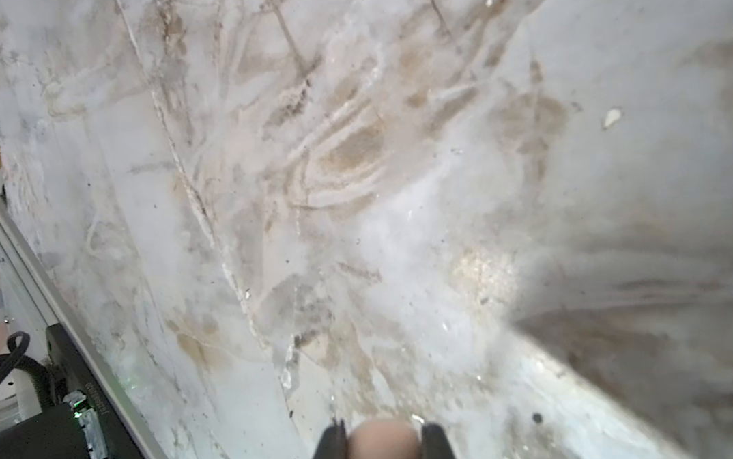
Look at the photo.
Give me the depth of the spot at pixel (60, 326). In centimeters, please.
Approximately 41.3 cm.

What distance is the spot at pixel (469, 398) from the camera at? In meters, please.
Approximately 0.131 m.

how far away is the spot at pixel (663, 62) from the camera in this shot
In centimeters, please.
Approximately 8.1 cm.

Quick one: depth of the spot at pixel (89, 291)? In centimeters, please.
Approximately 35.1 cm.

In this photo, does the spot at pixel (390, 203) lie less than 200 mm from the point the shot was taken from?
Yes.

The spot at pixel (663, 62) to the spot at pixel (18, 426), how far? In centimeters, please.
Approximately 42.1 cm.

